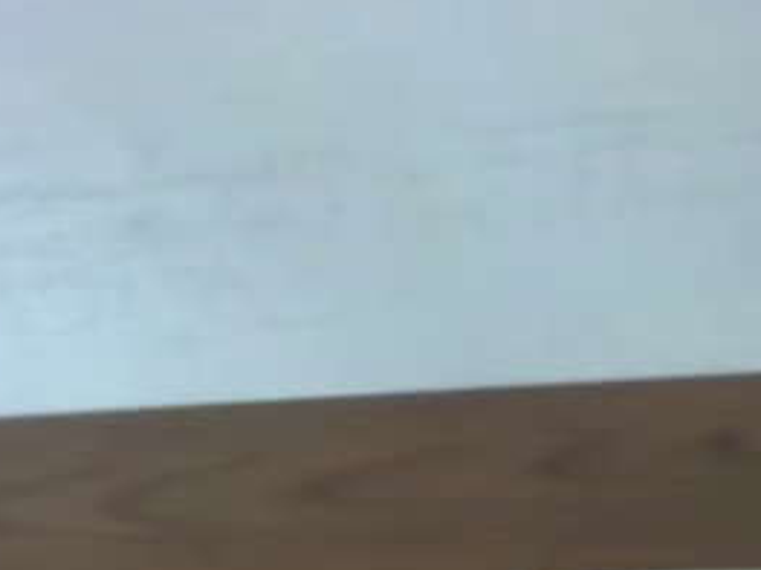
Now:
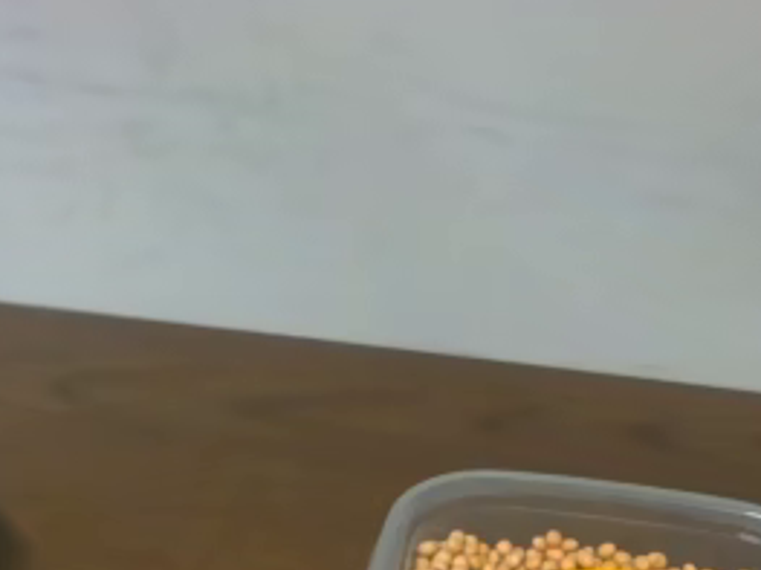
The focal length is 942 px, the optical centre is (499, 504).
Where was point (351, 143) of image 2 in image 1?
[358, 196]
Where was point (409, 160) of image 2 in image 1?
[420, 202]
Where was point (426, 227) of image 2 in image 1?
[451, 265]
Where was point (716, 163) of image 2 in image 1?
[748, 140]
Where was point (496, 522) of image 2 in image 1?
out of view
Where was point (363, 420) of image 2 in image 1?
[420, 488]
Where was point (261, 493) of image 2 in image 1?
out of view
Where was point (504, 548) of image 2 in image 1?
out of view
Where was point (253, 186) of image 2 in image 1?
[267, 259]
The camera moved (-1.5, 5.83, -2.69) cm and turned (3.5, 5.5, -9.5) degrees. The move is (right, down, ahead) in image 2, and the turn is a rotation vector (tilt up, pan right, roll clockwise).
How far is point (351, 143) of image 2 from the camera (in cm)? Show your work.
In image 1: (358, 196)
Lens distortion: small
With the camera's turn undone = (358, 196) rotated by (-3.5, -5.5, 9.5) degrees = (316, 228)
Parallax in y = 228 − 143 = 85 px
Pixels from centre = 228 − 504 = -276 px
Depth = (focal length × move down − pixels from centre × move ahead) / parallax = (942 × 5.83 − (-276) × (-2.69)) / 85 = (5491.86 − 742.44) / 85 = 4749.42 / 85 = 55.9 cm
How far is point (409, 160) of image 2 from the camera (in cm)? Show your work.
In image 1: (420, 202)
Lens distortion: small
With the camera's turn undone = (420, 202) rotated by (-3.5, -5.5, 9.5) degrees = (377, 245)
Parallax in y = 245 − 160 = 85 px
Pixels from centre = 245 − 504 = -259 px
Depth = (focal length × move down − pixels from centre × move ahead) / parallax = (942 × 5.83 − (-259) × (-2.69)) / 85 = (5491.86 − 696.71) / 85 = 4795.15 / 85 = 56.4 cm
